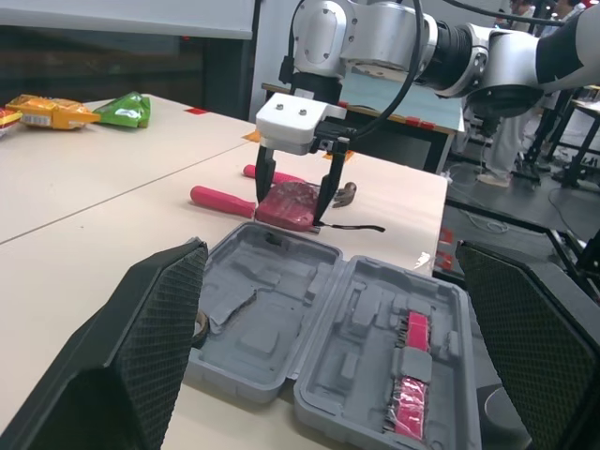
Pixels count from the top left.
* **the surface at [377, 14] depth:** 31.1 cm
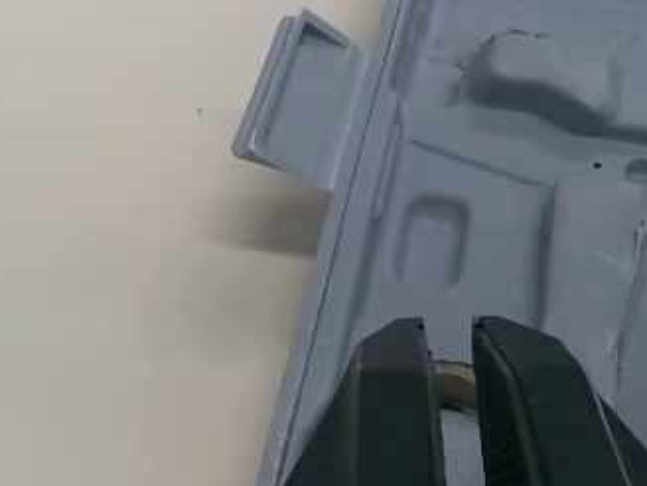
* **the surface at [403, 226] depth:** 15.4 cm
